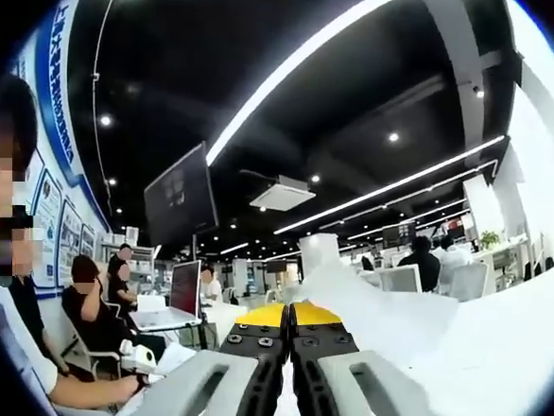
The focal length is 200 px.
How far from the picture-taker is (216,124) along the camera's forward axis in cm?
239.4

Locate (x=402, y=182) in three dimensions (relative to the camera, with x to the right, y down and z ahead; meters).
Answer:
(2.585, -0.563, 3.525)

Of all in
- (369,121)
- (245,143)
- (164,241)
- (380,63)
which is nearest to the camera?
(164,241)

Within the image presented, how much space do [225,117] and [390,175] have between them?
338.3 cm

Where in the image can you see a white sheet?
(364, 311)

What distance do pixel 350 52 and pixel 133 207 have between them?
17.411 feet

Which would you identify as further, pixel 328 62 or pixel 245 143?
pixel 245 143

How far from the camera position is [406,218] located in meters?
5.35

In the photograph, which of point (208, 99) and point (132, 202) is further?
point (132, 202)

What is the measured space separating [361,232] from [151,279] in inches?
228.31

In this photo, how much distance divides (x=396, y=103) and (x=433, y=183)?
10.741 feet

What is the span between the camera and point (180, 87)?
5.773ft

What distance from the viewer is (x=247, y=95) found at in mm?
2033

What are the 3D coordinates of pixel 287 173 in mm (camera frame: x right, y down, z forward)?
(195, -630, 3592)

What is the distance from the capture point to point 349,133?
266.3 cm

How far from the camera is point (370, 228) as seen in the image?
5427 mm

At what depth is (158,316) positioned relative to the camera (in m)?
0.66

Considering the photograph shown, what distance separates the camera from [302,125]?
99.68 inches
